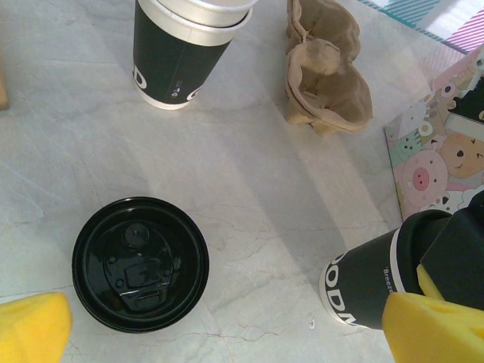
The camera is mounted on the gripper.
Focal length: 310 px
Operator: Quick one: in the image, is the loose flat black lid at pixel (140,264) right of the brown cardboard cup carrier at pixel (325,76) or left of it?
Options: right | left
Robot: left
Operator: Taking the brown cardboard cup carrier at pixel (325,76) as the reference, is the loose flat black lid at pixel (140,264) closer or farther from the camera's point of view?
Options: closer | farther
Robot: closer
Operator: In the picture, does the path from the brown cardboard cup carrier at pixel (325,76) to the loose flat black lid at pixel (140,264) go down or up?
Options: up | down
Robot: down
